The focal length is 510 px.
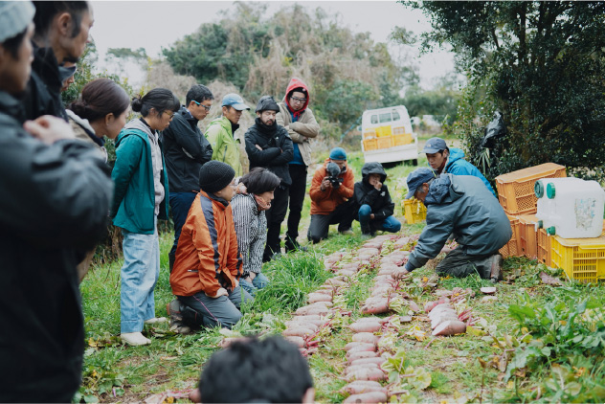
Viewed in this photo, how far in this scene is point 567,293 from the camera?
11.8 ft

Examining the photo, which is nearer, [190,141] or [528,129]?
[190,141]

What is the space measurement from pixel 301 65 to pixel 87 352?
18412 millimetres

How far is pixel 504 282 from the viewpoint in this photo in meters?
4.36

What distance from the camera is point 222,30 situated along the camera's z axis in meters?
20.7

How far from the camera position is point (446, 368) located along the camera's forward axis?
2.96 meters

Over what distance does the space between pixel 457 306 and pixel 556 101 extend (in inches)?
130

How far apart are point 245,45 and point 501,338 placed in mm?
19405

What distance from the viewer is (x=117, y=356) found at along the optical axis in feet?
11.3

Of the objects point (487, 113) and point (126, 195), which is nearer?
point (126, 195)

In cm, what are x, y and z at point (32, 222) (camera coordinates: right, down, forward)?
(-62, 5, 118)

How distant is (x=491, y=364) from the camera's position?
2.87m

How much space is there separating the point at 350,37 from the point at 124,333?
22.3 m

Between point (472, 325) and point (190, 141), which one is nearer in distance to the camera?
point (472, 325)

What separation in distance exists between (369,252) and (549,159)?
7.86 ft

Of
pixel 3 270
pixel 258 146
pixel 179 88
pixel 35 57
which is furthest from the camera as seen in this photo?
pixel 179 88

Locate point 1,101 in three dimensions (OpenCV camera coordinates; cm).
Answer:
(-73, -25, 124)

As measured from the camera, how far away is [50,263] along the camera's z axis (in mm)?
1307

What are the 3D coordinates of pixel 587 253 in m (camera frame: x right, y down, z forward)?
(2.21, 0.40, 3.98)

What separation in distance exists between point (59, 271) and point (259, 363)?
22.6 inches

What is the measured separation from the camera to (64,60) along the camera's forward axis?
1.74 m

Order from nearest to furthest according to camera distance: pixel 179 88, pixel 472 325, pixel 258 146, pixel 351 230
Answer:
pixel 472 325 < pixel 258 146 < pixel 351 230 < pixel 179 88

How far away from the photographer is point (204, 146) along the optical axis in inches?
189
